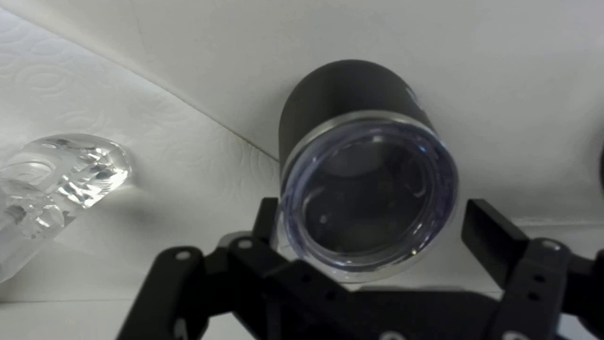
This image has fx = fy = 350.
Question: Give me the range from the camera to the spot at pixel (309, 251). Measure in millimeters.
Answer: 167 mm

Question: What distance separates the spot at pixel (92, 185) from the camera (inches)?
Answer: 10.0 in

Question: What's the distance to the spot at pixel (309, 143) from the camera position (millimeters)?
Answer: 152 mm

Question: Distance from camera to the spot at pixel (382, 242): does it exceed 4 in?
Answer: yes

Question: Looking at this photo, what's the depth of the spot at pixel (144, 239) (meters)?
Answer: 0.318 m

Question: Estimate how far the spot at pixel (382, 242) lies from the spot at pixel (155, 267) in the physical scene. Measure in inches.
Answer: 4.3 in

